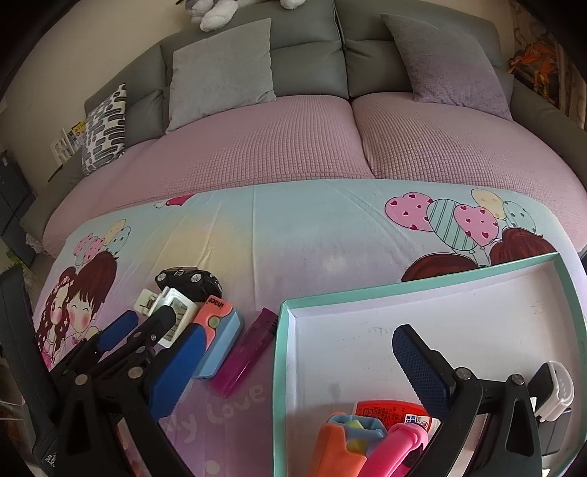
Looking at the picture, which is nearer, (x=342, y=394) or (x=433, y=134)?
(x=342, y=394)

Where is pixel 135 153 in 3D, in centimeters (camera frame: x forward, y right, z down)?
(66.9, -66.1, -43.2)

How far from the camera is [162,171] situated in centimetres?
40.9

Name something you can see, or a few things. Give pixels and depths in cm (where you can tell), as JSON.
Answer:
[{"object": "red tube", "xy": [393, 411], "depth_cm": 10.4}, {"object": "teal-rimmed box", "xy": [283, 338], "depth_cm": 14.1}, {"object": "orange toy", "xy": [341, 444], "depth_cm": 8.6}, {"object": "pink watch", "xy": [396, 444]}, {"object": "white watch", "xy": [558, 389]}]

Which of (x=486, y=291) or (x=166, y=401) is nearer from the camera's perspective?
(x=166, y=401)

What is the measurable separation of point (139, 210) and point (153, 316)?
0.292 meters

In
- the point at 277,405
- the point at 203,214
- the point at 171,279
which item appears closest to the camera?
the point at 277,405

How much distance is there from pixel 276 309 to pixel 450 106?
683mm

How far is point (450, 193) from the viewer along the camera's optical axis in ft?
0.726

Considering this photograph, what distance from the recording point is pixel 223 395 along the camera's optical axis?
0.142 m

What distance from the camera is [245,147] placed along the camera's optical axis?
37.9 cm

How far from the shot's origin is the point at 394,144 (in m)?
0.334

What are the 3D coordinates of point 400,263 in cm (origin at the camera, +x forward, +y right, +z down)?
(18.5, 9.1, 0.3)

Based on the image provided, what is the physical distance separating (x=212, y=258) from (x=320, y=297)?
13.3 centimetres

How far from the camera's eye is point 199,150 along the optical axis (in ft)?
1.366

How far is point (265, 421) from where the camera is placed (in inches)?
5.19

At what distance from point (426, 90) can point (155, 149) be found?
806 millimetres

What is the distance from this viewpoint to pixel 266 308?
176 millimetres
